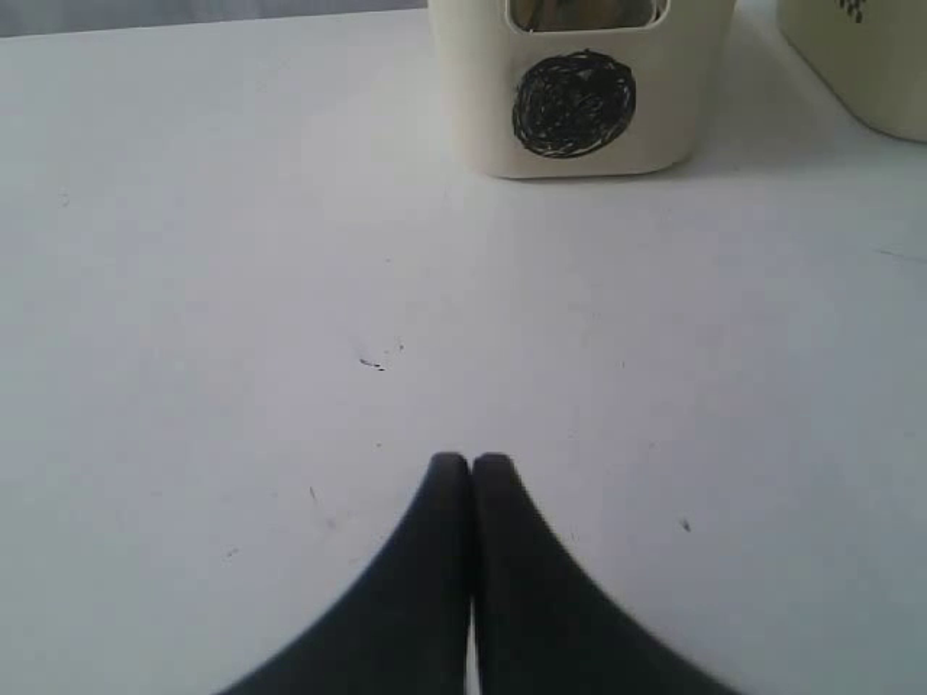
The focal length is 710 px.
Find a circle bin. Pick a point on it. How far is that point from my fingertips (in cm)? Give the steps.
Where the fingertips would meet: at (470, 505), depth: about 12.0 cm
Circle bin: at (580, 102), depth: about 36.1 cm
Ahead = object depth - fingertip depth = 36.1 - 12.0 = 24.1 cm
Right of the fingertips: about 5.9 cm
Down from the fingertips: about -14.0 cm
Distance = sqrt(ahead^2 + right^2 + down^2) = sqrt(24.1^2 + 5.9^2 + (-14.0)^2) = 28.5 cm
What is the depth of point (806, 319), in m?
0.312
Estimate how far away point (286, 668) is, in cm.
6.2
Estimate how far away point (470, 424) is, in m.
0.276
